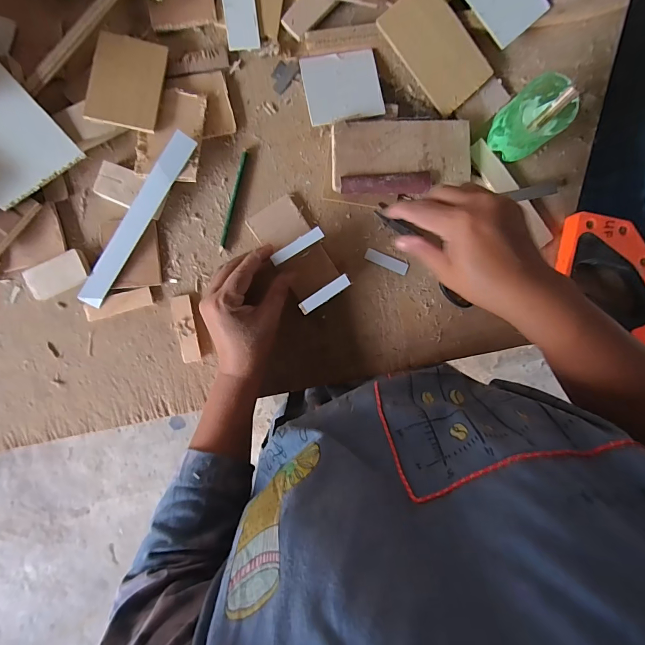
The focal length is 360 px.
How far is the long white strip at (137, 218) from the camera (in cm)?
38.4
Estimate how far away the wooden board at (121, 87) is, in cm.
37.0
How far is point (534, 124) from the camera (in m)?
0.343
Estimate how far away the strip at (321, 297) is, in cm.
34.9
